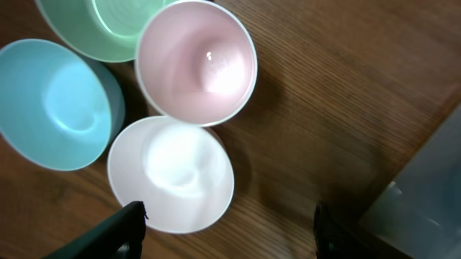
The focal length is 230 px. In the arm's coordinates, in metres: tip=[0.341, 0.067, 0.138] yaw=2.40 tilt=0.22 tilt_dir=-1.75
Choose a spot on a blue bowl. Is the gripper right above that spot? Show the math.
Blue bowl: at (63, 103)
Spot straight below the gripper: (248, 124)
Offset right in the image ≈ -0.203 m
Offset up in the image ≈ 0.017 m
Image right, in the arm's axes = (cos(yaw), sin(yaw)) = (cos(2.40), sin(2.40)) = (-0.737, 0.675)
Image up, in the arm's axes = (-sin(yaw), cos(yaw)) = (-0.675, -0.737)
Move = offset right × image right + offset up × image up = -0.203 × (-0.737, 0.675) + 0.017 × (-0.675, -0.737) = (0.138, -0.150) m
Target = tip + move = (0.341, 0.067) + (0.138, -0.150) = (0.479, -0.083) m
Distance to move = √(0.138² + (-0.150)²) = 0.204 m
Lined up (within 0.02 m)? 0.204 ≥ 0.02, so no
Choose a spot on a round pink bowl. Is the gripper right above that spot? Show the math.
Round pink bowl: at (196, 65)
Spot straight below the gripper: (248, 124)
Offset right in the image ≈ -0.052 m
Offset up in the image ≈ 0.058 m
Image right, in the arm's axes = (cos(yaw), sin(yaw)) = (cos(2.40), sin(2.40)) = (-0.737, 0.675)
Image up, in the arm's axes = (-sin(yaw), cos(yaw)) = (-0.675, -0.737)
Move = offset right × image right + offset up × image up = -0.052 × (-0.737, 0.675) + 0.058 × (-0.675, -0.737) = (-0.001, -0.078) m
Target = tip + move = (0.341, 0.067) + (-0.001, -0.078) = (0.340, -0.011) m
Distance to move = √((-0.001)² + (-0.078)²) = 0.078 m
Lined up (within 0.02 m)? 0.078 ≥ 0.02, so no
